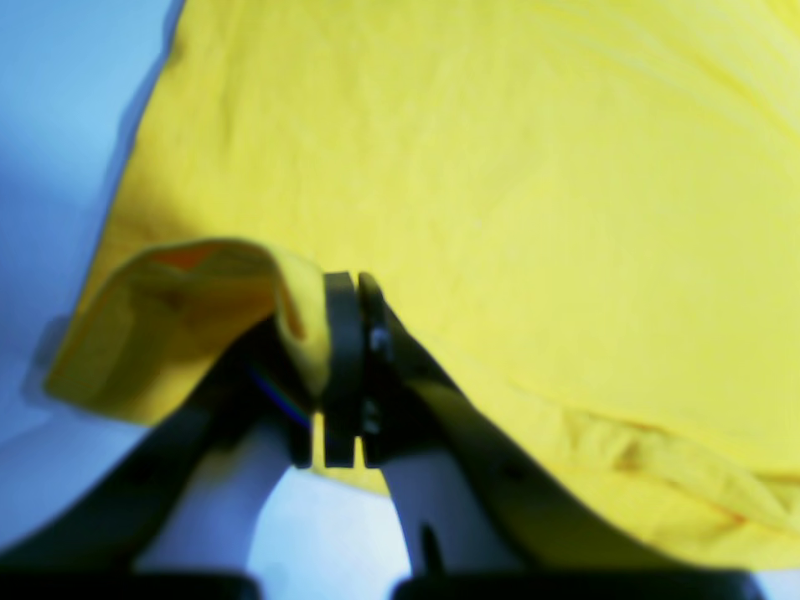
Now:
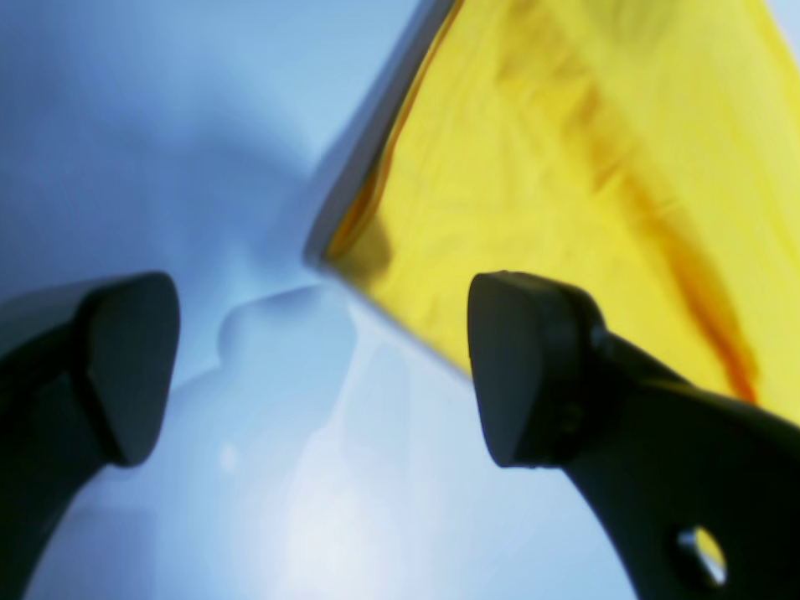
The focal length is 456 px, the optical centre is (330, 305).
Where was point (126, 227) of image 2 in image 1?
out of view
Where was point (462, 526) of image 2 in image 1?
[332, 514]
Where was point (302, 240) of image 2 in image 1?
[71, 293]
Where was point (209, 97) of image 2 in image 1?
out of view
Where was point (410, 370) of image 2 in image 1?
hidden
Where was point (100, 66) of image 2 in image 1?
out of view
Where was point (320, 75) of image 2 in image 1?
[48, 131]
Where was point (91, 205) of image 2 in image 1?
out of view
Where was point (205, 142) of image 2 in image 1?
out of view
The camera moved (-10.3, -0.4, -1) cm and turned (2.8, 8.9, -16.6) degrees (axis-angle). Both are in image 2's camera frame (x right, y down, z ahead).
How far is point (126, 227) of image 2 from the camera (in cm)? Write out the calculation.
Same point in image 1: out of view, so can't triangulate
Depth ≈ 13.1 cm
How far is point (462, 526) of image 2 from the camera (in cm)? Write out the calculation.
Same point in image 1: (332, 514)
Lens distortion: small
Corrected for the turn = (332, 514) rotated by (-2.8, -8.9, 16.6) degrees = (194, 527)
Disparity in x = 194 - 462 = -268 px
Pixels from centre = 194 - 330 = -136 px
Depth = (focal length * move right - pixels from centre * move ahead) / disparity = (456 * (-10.3) - (-136) * (-1)) / (-268) = (-4696.8 - 136) / (-268) = -4832.8 / (-268) = 18.0 cm
